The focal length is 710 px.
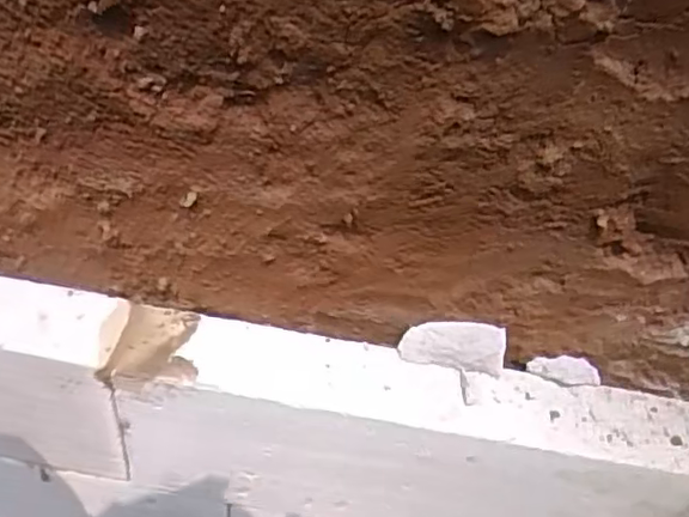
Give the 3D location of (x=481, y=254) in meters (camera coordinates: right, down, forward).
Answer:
(0.110, -0.004, 0.576)

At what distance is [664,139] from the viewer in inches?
19.52

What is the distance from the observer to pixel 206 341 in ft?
2.031

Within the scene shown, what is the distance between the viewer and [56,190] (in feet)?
1.896

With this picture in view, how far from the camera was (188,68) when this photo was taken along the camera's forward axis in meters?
0.495

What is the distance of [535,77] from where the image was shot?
46.9 cm

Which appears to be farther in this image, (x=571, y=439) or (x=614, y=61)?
(x=571, y=439)

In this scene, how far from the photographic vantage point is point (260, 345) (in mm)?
624

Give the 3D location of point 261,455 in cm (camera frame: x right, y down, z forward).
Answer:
(-7.6, 17.8, 65.7)

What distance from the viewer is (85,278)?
641mm

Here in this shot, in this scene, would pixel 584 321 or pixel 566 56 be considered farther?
pixel 584 321

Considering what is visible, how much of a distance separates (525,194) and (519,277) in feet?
0.277

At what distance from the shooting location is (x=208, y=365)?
601 mm

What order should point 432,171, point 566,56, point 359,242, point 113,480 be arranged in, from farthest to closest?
point 113,480, point 359,242, point 432,171, point 566,56

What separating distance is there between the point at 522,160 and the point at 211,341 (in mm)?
302

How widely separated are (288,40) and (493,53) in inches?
5.32

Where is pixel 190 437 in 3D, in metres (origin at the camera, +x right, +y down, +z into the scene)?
(-0.138, 0.160, 0.648)

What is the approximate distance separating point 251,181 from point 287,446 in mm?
243

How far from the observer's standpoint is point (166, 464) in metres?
0.685

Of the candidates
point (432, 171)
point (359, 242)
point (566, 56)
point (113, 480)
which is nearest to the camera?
point (566, 56)

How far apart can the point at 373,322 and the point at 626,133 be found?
269mm

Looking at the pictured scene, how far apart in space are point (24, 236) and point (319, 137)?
0.289 metres
